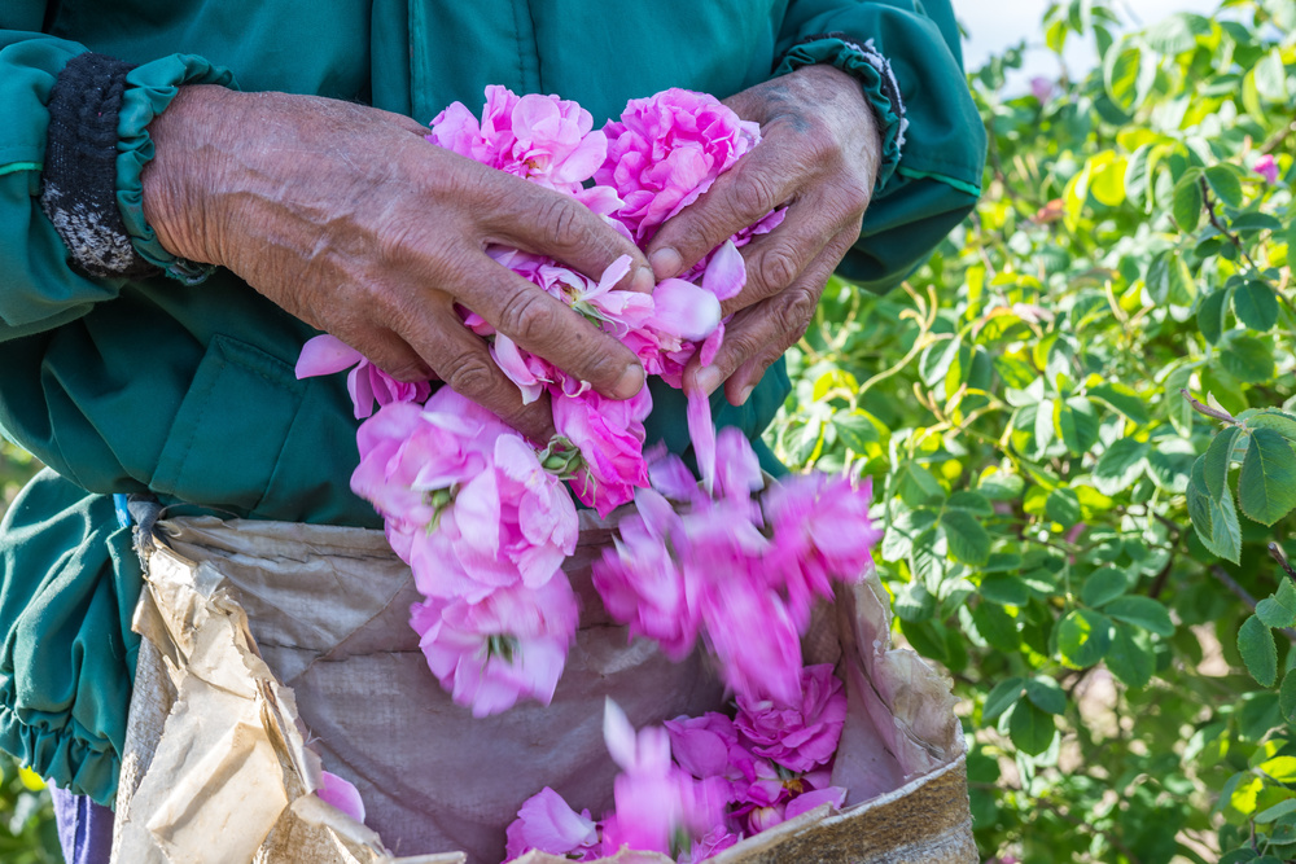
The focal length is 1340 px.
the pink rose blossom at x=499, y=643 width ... 56 mm
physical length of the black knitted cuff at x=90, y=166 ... 74 mm
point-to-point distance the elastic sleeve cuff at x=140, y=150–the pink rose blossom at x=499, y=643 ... 214 mm
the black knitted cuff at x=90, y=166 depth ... 446 mm
